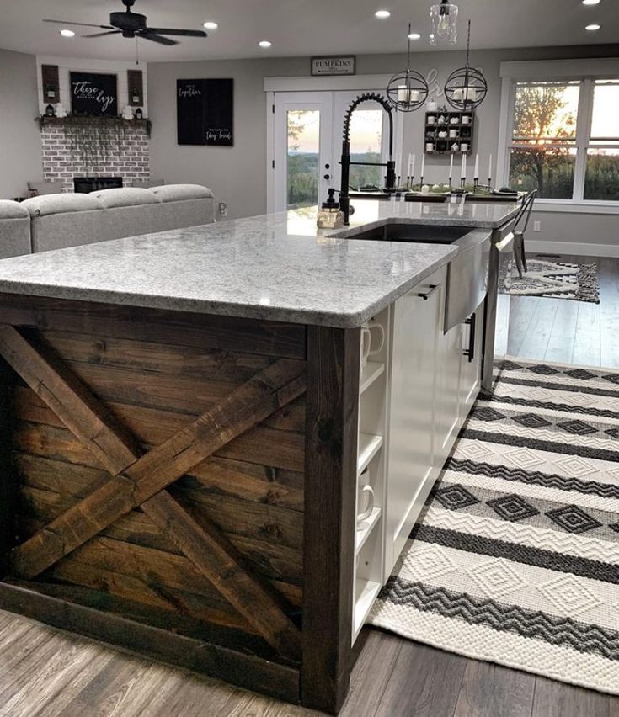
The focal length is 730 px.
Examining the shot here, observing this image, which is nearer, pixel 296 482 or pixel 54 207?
pixel 296 482

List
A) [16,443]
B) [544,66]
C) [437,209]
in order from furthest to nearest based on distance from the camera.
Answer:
[544,66] > [437,209] > [16,443]

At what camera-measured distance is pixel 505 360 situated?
170 inches

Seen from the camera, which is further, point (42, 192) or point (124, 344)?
point (42, 192)

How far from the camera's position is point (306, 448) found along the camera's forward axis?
4.88 feet

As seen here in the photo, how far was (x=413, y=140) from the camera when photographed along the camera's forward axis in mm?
9844

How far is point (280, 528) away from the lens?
1.58 meters

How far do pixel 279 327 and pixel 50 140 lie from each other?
998 cm

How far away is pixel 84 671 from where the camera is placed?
167 cm

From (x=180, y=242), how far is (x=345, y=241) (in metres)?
0.58

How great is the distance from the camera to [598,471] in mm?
2795

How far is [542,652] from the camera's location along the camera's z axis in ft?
5.76

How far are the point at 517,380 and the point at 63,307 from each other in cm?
283

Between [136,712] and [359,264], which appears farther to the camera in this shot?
[359,264]

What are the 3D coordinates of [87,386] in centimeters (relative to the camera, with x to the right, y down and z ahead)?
(-52, 7, 172)

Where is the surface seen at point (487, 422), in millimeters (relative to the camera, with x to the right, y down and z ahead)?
(808, 289, 3307)

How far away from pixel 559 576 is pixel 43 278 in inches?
63.3

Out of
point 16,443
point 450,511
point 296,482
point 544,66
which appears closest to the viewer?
point 296,482

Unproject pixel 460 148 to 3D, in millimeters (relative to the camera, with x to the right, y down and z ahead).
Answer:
(1987, -2770, 9586)

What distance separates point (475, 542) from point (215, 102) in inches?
372

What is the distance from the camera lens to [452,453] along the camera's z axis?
295cm

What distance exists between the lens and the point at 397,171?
10.0 m

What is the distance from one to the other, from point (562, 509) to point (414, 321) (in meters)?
0.96
